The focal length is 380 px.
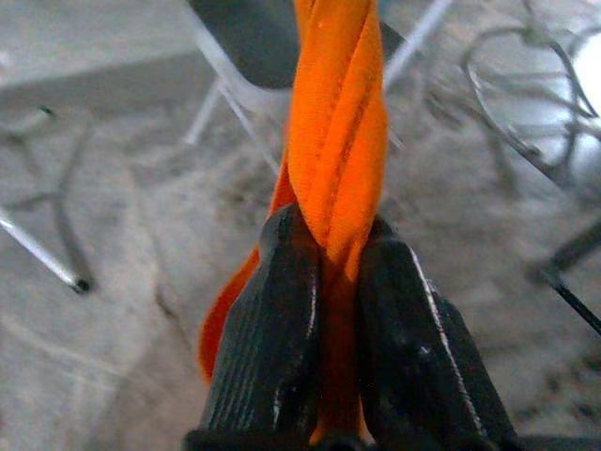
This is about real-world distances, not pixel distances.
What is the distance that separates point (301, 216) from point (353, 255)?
0.045 feet

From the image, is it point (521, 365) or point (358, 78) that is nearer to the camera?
point (358, 78)

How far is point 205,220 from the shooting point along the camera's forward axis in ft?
2.985

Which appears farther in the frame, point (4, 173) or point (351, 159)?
point (4, 173)

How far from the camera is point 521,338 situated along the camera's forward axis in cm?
83.4

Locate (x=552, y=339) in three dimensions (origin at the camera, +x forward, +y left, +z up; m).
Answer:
(0.840, -0.560, -0.261)

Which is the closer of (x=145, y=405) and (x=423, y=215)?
(x=145, y=405)

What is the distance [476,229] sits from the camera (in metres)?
0.966

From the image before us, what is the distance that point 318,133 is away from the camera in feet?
0.244

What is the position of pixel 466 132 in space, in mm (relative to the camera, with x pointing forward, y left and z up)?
(1196, -524, 281)

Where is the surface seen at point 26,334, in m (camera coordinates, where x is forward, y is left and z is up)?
(0.731, 0.527, -0.218)

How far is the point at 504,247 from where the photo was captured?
3.100ft

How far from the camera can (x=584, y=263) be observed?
943 mm

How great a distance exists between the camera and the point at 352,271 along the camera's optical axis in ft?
0.230

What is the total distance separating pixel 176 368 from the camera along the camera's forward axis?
73.0cm

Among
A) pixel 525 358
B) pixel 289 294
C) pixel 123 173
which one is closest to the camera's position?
pixel 289 294

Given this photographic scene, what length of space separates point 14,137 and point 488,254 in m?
1.247

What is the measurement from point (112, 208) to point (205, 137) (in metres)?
0.318

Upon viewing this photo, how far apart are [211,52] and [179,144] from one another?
42.1 cm

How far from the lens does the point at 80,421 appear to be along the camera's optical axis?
0.667 meters

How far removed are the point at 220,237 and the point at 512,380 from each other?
70.4 cm

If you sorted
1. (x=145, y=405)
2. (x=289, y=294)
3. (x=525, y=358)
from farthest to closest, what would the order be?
(x=525, y=358), (x=145, y=405), (x=289, y=294)

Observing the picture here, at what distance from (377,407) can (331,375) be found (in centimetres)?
1.1
